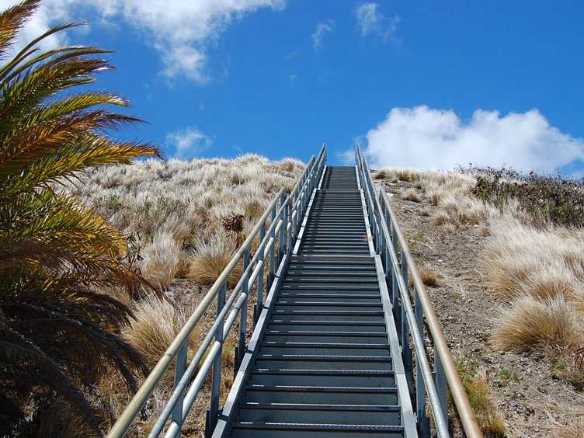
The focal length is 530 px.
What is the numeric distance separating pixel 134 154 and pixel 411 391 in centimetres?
388

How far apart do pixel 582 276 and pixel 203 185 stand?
48.8 ft

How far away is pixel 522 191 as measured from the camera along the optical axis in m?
17.2

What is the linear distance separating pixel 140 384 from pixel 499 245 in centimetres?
784

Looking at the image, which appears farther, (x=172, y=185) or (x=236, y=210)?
(x=172, y=185)

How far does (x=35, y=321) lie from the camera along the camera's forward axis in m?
4.78

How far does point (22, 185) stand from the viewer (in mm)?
4973

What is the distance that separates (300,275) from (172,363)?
2.83 metres

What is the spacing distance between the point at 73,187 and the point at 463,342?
54.1ft

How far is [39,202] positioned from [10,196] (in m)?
0.41

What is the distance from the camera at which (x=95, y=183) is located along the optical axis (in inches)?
856

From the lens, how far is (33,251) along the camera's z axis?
4503 mm

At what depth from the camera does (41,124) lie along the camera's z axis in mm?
4605

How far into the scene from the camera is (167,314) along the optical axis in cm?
799

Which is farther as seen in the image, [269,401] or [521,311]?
[521,311]

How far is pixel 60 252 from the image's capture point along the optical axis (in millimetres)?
4691

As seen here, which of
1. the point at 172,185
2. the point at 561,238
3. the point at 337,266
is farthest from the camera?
the point at 172,185

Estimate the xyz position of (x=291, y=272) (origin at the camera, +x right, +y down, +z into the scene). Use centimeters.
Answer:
(-1, 95, 926)

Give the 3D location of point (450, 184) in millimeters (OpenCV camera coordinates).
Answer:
(6764, -1471, 22506)

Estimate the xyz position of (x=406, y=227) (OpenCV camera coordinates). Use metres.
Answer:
(3.13, 0.24, 14.43)

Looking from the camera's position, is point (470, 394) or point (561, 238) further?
point (561, 238)

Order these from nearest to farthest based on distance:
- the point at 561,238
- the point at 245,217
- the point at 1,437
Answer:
the point at 1,437 < the point at 561,238 < the point at 245,217

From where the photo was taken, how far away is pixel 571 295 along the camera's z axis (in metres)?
8.14
